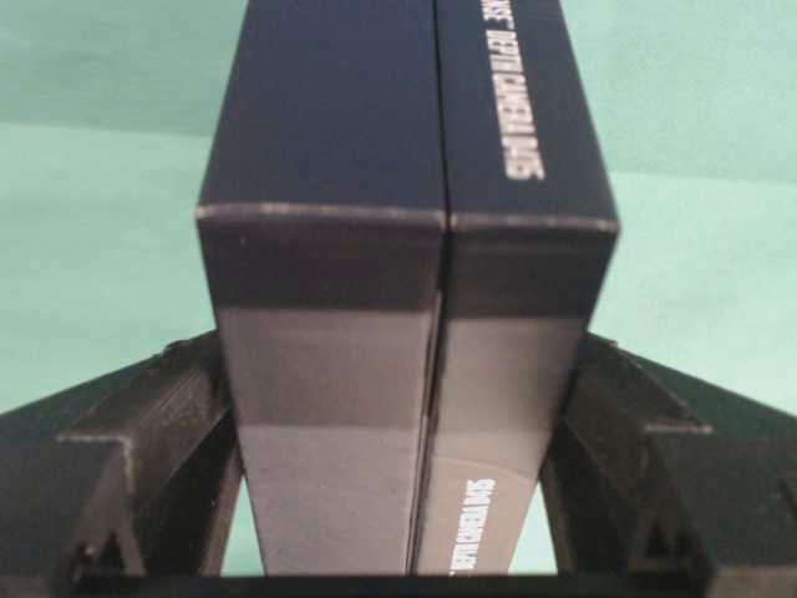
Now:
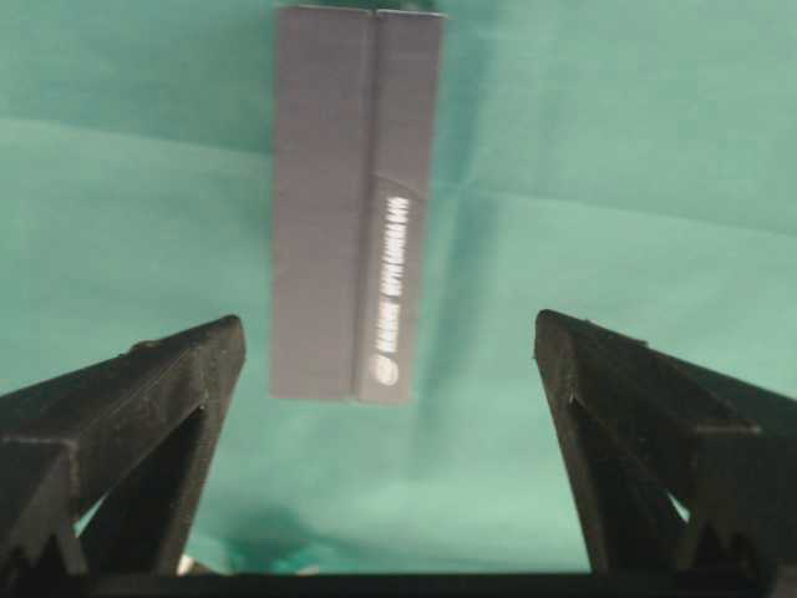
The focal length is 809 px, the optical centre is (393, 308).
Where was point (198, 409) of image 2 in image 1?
on the gripper
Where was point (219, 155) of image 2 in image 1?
[178, 144]
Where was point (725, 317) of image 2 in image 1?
out of view
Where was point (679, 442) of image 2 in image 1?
on the gripper
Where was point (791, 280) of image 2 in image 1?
out of view
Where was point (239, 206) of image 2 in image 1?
hidden
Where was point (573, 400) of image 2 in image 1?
on the gripper
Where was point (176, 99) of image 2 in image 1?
[110, 73]
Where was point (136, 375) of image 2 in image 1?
on the gripper
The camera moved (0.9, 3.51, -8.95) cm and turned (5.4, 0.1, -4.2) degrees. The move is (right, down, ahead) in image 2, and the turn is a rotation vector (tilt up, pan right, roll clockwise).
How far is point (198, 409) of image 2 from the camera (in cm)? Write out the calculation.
Same point in image 1: it moves with the camera, so can't triangulate
Depth by eye ≈ 13.3 cm
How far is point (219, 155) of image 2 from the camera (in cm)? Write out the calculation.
Same point in image 1: (178, 144)
Lens distortion: small
With the camera's turn undone = (178, 144) rotated by (-5.4, -0.1, 4.2) degrees = (189, 207)
Disparity in y = 207 - 155 = 52 px
Pixels from centre = 207 - 308 = -101 px
Depth = (focal length * move down - pixels from centre * move ahead) / disparity = (809 * 3.51 - (-101) * (-8.95)) / 52 = (2839.59 - 903.95) / 52 = 1935.64 / 52 = 37.2 cm
